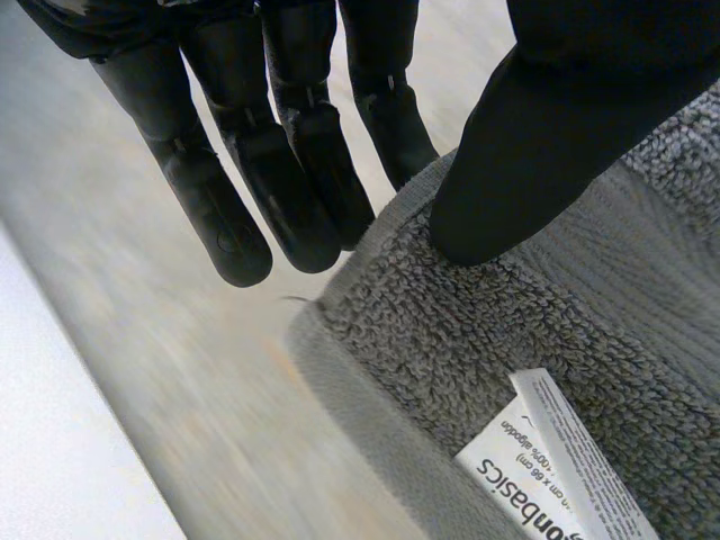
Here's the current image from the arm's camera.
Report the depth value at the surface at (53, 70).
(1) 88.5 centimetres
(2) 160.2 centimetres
(1)

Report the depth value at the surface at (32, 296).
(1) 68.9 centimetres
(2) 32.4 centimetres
(1)

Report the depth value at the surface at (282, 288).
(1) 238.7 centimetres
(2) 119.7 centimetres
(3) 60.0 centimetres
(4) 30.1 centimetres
(3)

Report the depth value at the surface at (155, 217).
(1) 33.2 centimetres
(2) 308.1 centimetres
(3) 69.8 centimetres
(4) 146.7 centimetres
(3)

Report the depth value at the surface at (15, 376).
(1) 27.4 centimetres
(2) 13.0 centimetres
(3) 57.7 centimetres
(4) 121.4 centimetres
(3)

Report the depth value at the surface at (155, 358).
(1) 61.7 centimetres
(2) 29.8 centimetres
(1)

